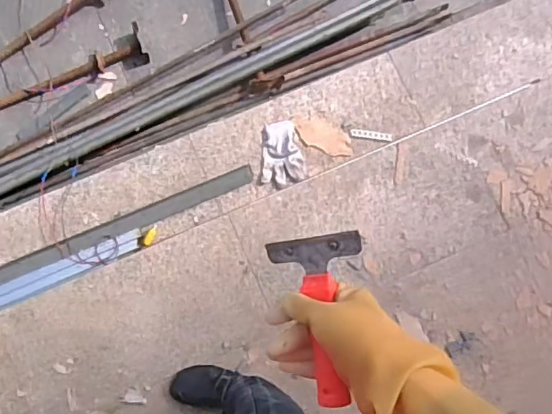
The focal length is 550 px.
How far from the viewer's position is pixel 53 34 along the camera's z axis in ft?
5.43

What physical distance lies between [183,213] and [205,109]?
0.35m

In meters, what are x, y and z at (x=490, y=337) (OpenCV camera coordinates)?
(0.495, 0.309, 1.329)

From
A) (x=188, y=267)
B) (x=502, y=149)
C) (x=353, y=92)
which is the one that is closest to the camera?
(x=188, y=267)

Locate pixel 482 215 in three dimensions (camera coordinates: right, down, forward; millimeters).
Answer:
(488, 25, 1380)

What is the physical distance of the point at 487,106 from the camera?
4.740 ft

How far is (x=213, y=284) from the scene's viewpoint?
50.34 inches

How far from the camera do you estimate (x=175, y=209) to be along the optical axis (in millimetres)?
1459

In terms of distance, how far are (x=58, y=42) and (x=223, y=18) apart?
0.52m

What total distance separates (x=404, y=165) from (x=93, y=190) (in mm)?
803

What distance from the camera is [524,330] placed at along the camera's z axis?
4.403ft

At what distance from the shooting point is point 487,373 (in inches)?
51.35

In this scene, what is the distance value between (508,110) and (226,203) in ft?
2.42

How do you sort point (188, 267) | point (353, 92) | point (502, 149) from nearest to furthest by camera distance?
point (188, 267) < point (502, 149) < point (353, 92)

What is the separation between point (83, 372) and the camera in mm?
1213

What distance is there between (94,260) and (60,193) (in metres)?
0.21

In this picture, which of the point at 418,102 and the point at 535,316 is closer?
the point at 535,316

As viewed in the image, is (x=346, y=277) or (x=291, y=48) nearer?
(x=346, y=277)

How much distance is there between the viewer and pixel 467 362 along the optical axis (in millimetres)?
1304

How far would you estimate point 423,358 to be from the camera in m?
0.40

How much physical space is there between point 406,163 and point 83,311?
855mm

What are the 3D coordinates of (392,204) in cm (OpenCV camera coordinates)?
(27.4, -0.3, 136.1)
